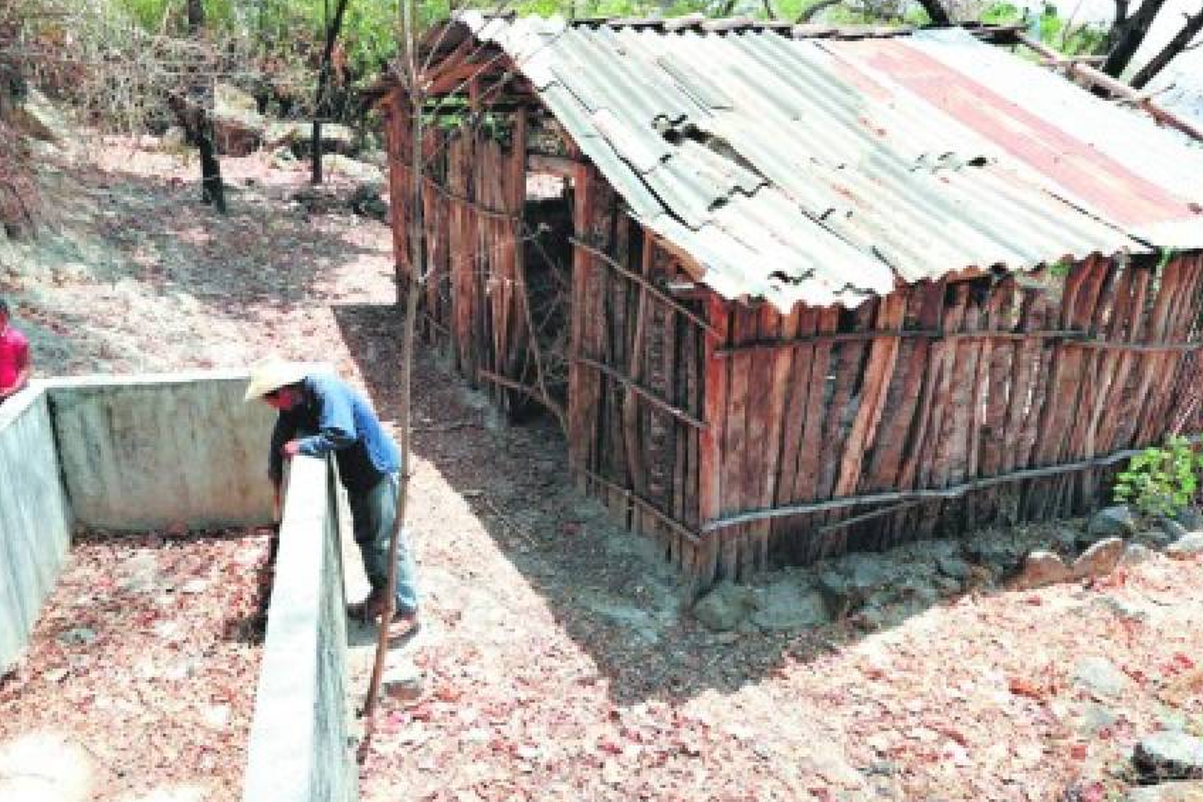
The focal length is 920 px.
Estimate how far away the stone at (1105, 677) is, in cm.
557.6
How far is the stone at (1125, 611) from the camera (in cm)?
624.6
